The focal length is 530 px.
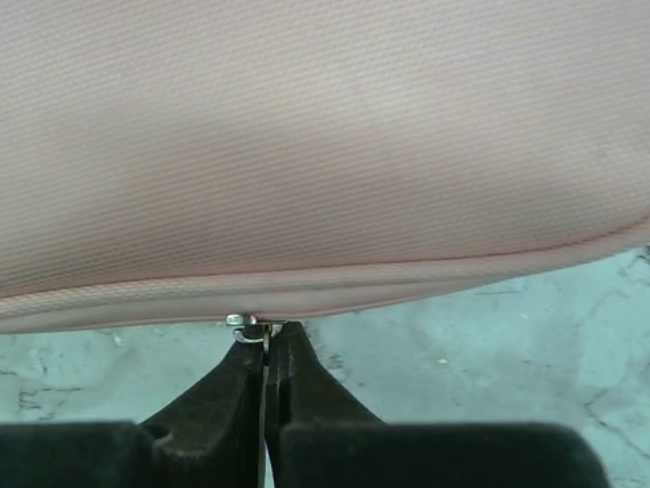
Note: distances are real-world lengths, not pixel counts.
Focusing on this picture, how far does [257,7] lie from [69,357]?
162 millimetres

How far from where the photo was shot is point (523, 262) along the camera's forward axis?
0.116 metres

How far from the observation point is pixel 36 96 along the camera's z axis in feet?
0.354

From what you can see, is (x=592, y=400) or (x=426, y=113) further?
(x=592, y=400)

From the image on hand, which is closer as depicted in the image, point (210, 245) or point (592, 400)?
point (210, 245)

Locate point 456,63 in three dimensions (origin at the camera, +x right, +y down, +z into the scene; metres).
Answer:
(0.027, -0.038, 0.112)

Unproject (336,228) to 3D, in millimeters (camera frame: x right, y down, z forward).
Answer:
(2, -3, 112)

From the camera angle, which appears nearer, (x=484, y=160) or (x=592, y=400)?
(x=484, y=160)

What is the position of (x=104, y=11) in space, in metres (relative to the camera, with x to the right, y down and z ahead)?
(-0.047, -0.049, 0.109)

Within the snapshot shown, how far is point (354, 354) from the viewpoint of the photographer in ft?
0.685

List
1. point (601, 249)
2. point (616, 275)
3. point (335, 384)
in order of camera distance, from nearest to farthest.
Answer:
point (335, 384) < point (601, 249) < point (616, 275)

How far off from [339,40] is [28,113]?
0.067m

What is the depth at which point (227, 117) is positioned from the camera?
11.0cm

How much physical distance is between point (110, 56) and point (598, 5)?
0.340 feet

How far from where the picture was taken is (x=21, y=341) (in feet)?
0.674

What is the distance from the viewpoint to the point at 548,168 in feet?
0.373

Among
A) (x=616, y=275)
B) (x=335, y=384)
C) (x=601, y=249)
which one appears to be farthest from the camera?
(x=616, y=275)

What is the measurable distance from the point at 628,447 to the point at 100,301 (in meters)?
0.214

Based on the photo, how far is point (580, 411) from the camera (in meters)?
0.213

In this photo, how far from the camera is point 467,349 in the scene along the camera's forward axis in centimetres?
20.9

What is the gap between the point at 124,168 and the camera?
0.109 metres

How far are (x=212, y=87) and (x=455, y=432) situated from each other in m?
0.094

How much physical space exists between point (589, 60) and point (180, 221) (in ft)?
0.306
